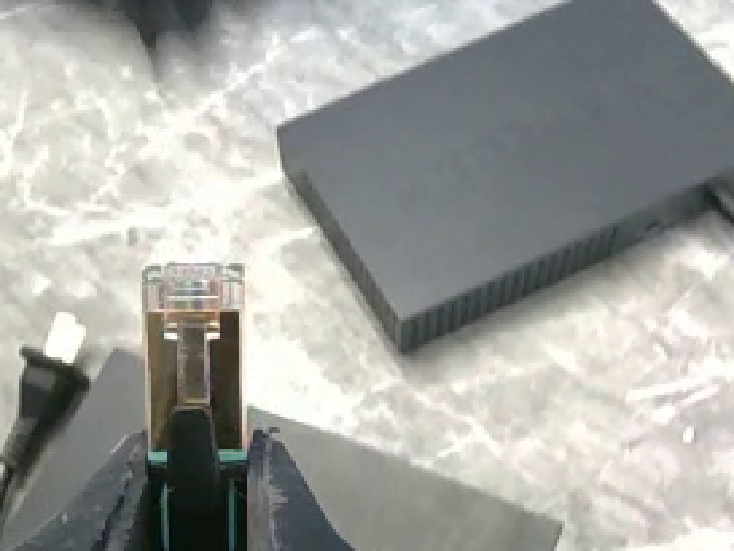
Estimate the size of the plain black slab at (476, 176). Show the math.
Actual size ≈ 15.9 cm
Edge pixels: (334, 244), (713, 65)
Size in the image = sqrt((713 - 334)^2 + (244 - 65)^2) = 419 px
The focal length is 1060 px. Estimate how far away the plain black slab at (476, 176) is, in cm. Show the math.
Depth = focal length * actual size / size in the image = 1060 * 15.9 / 419 = 40.2 cm
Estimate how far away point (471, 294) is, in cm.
36.3
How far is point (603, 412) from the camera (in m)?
0.360
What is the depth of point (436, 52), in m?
0.448
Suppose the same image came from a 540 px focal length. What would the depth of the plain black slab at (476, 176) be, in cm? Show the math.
Depth = focal length * actual size / size in the image = 540 * 15.9 / 419 = 20.5 cm
